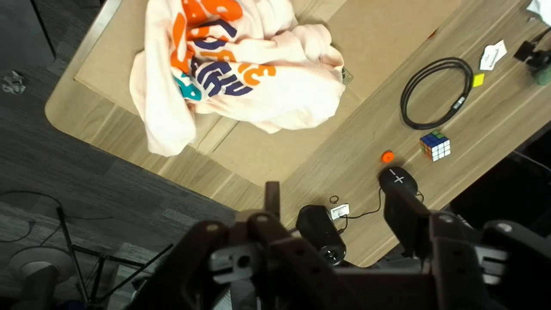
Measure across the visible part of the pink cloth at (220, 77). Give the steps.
True size ≈ 27.7 cm
Edges: (130, 77), (341, 77)
Size in the image = 341 − 130 = 211 px
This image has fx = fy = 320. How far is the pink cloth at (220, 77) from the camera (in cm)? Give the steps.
Depth = focal length × true size / size in the image = 320 × 27.7 / 211 = 42.0 cm
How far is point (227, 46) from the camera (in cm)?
36.7
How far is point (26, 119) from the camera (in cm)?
136.9
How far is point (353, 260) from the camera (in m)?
1.29
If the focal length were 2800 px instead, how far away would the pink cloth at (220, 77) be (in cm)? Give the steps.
Depth = focal length × true size / size in the image = 2800 × 27.7 / 211 = 367.6 cm
